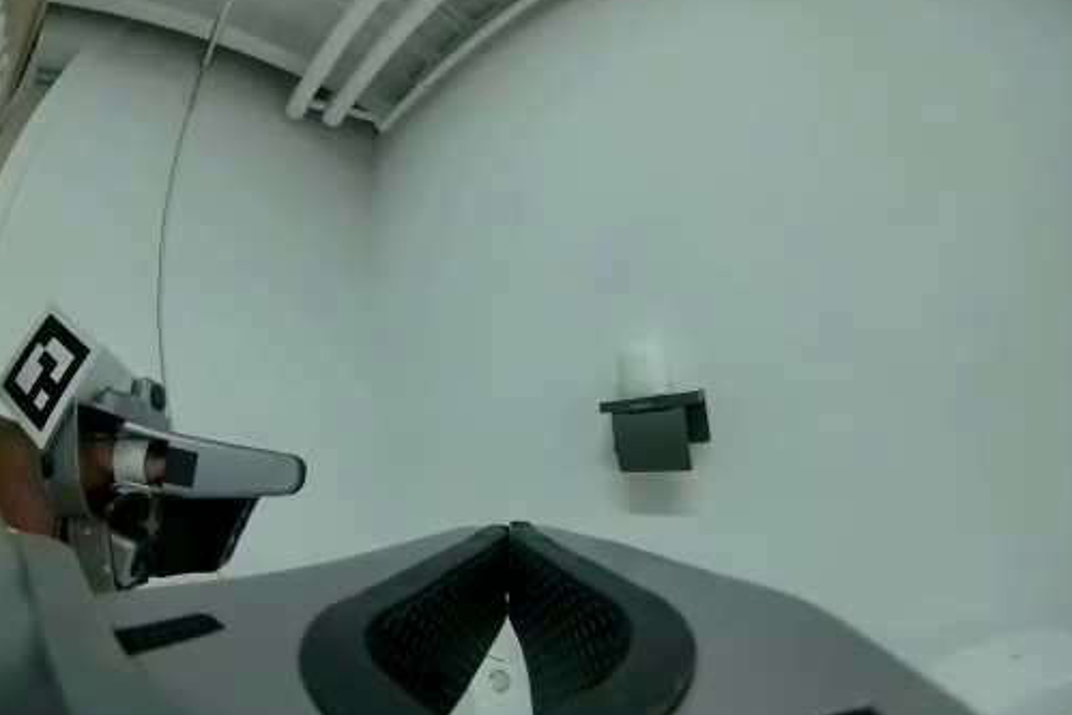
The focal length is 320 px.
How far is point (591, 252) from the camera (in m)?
0.720
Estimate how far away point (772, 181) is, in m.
0.480
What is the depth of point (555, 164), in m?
0.795
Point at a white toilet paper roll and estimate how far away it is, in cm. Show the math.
Location: (641, 370)
Opposite edges: (642, 340), (642, 396)
Size in the image = 396 - 340 = 56 px
Real size ~ 9.9 cm
Depth = focal length * real size / size in the image = 320 * 9.9 / 56 = 56.6 cm
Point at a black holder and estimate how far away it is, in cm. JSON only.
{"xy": [654, 432], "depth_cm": 52.2}
